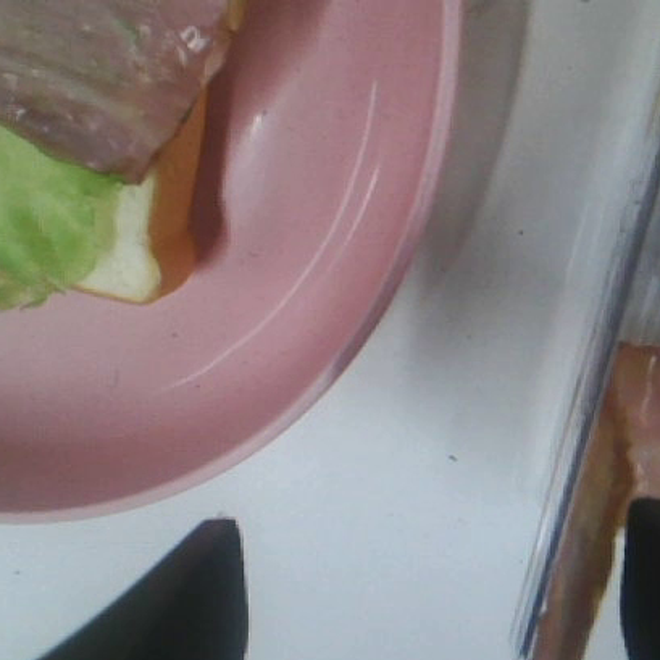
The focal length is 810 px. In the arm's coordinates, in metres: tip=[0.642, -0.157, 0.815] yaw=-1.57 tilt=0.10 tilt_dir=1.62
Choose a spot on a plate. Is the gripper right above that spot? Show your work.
Plate: pixel (73, 407)
Spot straight below the gripper: (443, 401)
Gap right in the picture ≈ -0.083 m
Gap up in the picture ≈ -0.005 m
Picture right, in the arm's axes = (cos(yaw), sin(yaw)) = (cos(-1.57), sin(-1.57)) = (0.001, -1.000)
Picture up, in the arm's axes = (-sin(yaw), cos(yaw)) = (1.000, 0.001)
Move = gap right × picture right + gap up × picture up = -0.083 × (0.001, -1.000) + (-0.005) × (1.000, 0.001) = (-0.005, 0.083) m
Target = tip + move = (0.642, -0.157) + (-0.005, 0.083) = (0.637, -0.074) m
Length of the move = √((-0.005)² + 0.083²) = 0.083 m
Lined up (within 0.02 m)? 0.083 ≥ 0.02, so no
